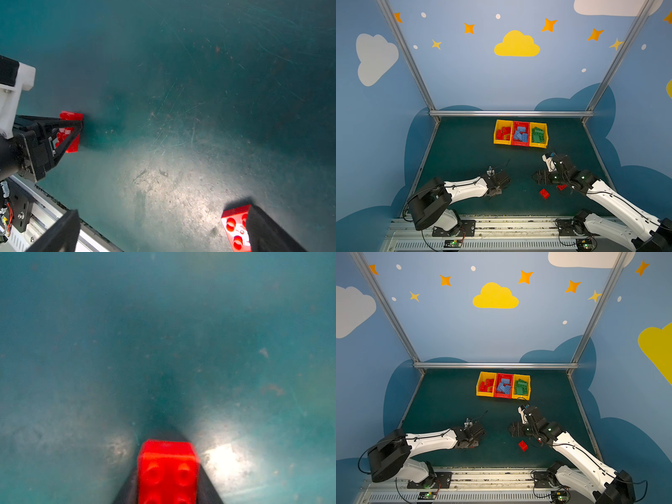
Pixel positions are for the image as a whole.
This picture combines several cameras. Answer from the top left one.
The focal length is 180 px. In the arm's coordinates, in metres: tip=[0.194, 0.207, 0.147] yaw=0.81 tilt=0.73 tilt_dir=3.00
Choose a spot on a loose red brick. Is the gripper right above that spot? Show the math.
Loose red brick: pixel (236, 235)
Where the gripper would land: (206, 174)
Offset right in the image ≈ 0.031 m
Offset up in the image ≈ -0.049 m
Image right, in the arm's axes = (cos(yaw), sin(yaw)) = (cos(0.81), sin(0.81)) = (0.689, 0.724)
Image up, in the arm's axes = (-sin(yaw), cos(yaw)) = (-0.724, 0.689)
Move = offset right × image right + offset up × image up = 0.031 × (0.689, 0.724) + (-0.049) × (-0.724, 0.689) = (0.057, -0.011) m
Target = tip + move = (0.194, 0.207) + (0.057, -0.011) = (0.251, 0.196) m
Length of the move = √(0.057² + (-0.011)²) = 0.058 m
Lined up (within 0.02 m)? 0.058 ≥ 0.02, so no
